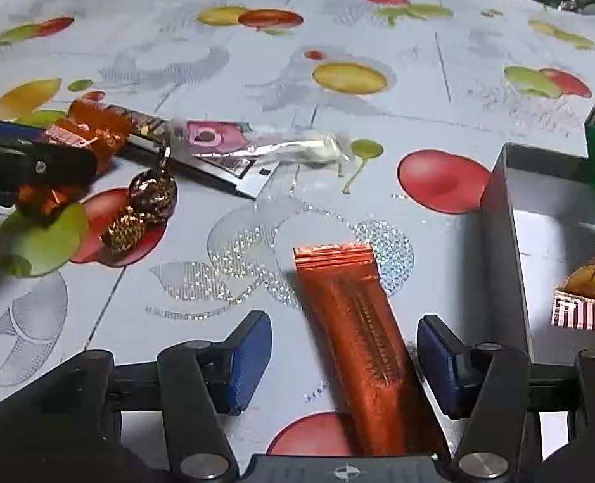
The grey box @ [504, 235] and the long orange wrapper @ [365, 343] are 2.9 inches apart.
Looking through the camera, point [173, 28] is about 15.4 inches away.
distance from point [244, 231] to point [407, 97] is roughly 6.7 inches
Taking depth into account, point [10, 56] and point [173, 28] are 6.3 inches apart.
Of the two, the grey box @ [504, 235] and the long orange wrapper @ [365, 343], the one nearest the camera is the long orange wrapper.
